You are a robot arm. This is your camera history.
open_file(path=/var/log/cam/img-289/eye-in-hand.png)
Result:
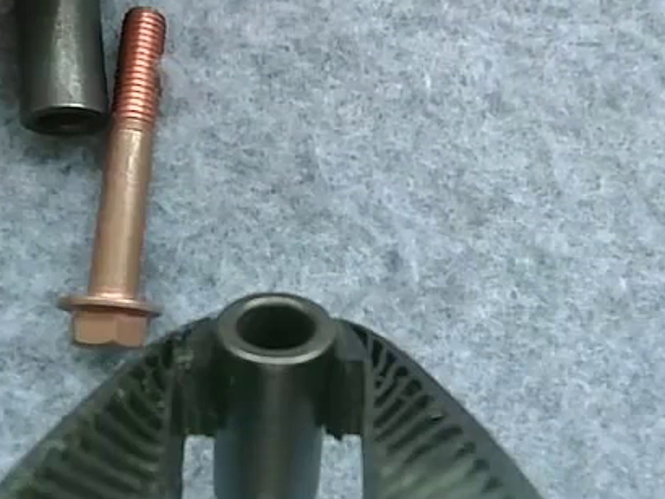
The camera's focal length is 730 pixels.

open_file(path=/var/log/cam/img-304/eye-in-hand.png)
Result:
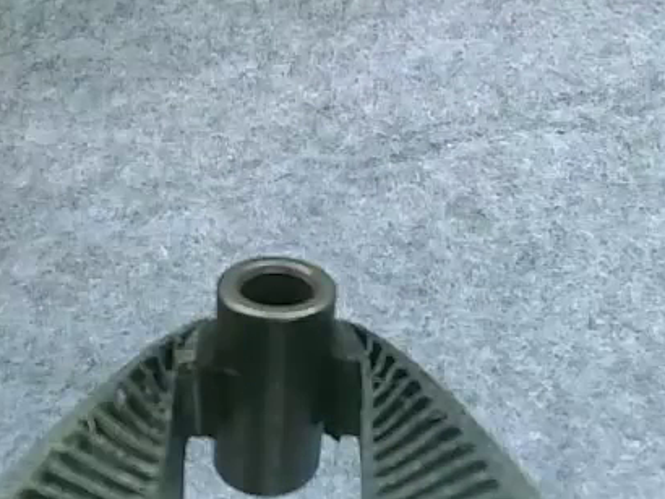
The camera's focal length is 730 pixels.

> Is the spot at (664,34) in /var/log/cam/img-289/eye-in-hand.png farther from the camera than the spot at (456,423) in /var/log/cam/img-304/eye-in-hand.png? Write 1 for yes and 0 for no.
1
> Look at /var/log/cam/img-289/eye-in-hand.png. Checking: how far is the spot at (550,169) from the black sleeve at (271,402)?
89mm
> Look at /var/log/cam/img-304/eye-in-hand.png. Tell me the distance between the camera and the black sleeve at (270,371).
110mm
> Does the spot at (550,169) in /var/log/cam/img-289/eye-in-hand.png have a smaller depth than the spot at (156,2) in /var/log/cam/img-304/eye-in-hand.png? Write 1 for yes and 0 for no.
1
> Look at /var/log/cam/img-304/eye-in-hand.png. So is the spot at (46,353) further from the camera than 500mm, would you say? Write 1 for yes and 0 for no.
0
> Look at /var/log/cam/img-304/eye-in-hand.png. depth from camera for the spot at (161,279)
205mm
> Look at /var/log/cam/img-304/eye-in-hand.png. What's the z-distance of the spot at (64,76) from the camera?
235mm
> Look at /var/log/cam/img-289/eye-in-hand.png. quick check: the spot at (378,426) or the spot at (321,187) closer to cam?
the spot at (378,426)
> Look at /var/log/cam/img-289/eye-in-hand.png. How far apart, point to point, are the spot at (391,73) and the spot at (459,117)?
19mm
